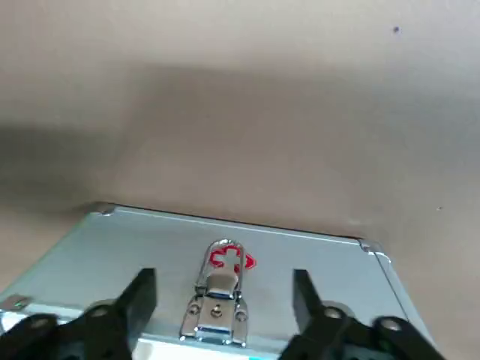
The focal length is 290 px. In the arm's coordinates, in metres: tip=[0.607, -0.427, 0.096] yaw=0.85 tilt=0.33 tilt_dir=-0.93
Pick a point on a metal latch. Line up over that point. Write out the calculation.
Metal latch: pixel (215, 319)
Spot straight below the gripper: (240, 196)
Error right in the image ≈ -0.004 m
Error up in the image ≈ -0.014 m
Image right, in the arm's axes = (cos(yaw), sin(yaw)) = (cos(0.85), sin(0.85)) = (0.660, 0.751)
Image up, in the arm's axes = (-sin(yaw), cos(yaw)) = (-0.751, 0.660)
Move = error right × image right + error up × image up = -0.004 × (0.660, 0.751) + (-0.014) × (-0.751, 0.660) = (0.008, -0.012) m
Goal = tip + move = (0.607, -0.427) + (0.008, -0.012) = (0.615, -0.439) m
Length of the move = √(0.008² + (-0.012)²) = 0.014 m
Lined up before the move (within 0.02 m)? 0.014 < 0.02, so yes
